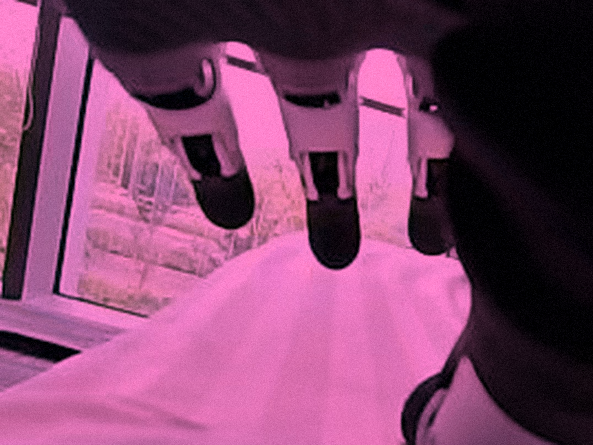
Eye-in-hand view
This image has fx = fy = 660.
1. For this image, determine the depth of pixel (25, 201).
227.9 cm
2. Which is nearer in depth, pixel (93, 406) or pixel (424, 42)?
Pixel (424, 42)
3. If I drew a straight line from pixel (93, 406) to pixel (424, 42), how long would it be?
16.7 cm
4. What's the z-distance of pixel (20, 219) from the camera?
228.7 cm
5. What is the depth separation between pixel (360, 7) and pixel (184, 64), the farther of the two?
4.8 cm
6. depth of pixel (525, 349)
7.2 cm
